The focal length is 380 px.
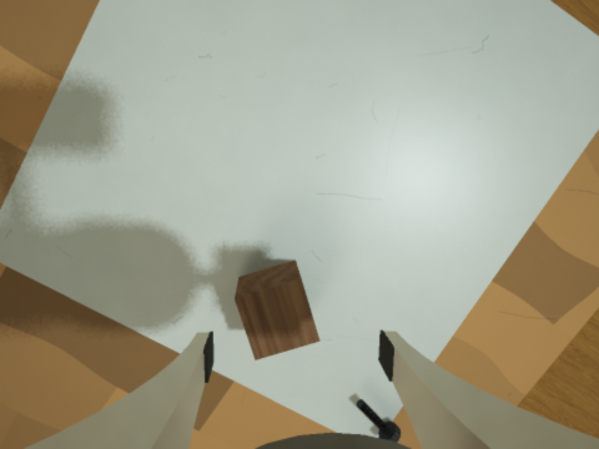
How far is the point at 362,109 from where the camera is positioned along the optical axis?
22.0 cm

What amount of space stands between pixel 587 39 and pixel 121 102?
0.266m

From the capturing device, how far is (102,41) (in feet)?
0.655

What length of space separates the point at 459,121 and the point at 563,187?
7.9 centimetres

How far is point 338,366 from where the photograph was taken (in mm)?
249

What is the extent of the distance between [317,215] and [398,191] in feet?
0.166

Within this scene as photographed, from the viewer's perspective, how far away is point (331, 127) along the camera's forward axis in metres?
0.220

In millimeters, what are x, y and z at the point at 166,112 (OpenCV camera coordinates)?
(-75, -63, 210)

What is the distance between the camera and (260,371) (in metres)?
0.244

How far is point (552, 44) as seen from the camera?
22.4 centimetres

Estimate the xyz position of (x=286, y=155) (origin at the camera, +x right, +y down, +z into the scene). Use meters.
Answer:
(-0.008, -0.040, 0.220)

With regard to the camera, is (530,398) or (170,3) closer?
(170,3)

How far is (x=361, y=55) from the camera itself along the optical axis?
0.214 metres

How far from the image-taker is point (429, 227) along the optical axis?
9.33 inches

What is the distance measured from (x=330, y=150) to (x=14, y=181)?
7.19 inches
